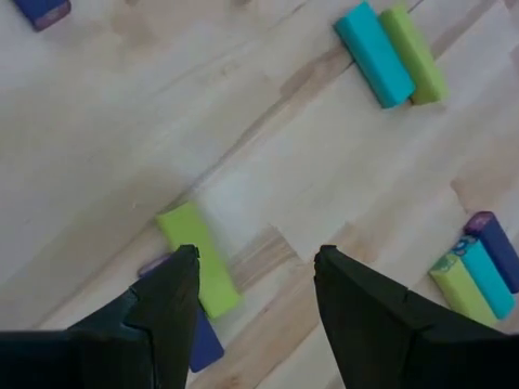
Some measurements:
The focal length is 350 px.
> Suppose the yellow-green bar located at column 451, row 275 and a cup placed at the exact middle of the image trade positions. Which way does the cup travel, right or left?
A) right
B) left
A
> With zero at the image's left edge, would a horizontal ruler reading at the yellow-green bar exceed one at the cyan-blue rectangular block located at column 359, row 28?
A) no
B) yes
B
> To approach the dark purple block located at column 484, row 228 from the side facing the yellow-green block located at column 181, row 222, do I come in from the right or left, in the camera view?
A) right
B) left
B
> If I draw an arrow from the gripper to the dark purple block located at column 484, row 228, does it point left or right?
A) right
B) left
A
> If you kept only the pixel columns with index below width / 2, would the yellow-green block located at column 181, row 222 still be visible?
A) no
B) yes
B
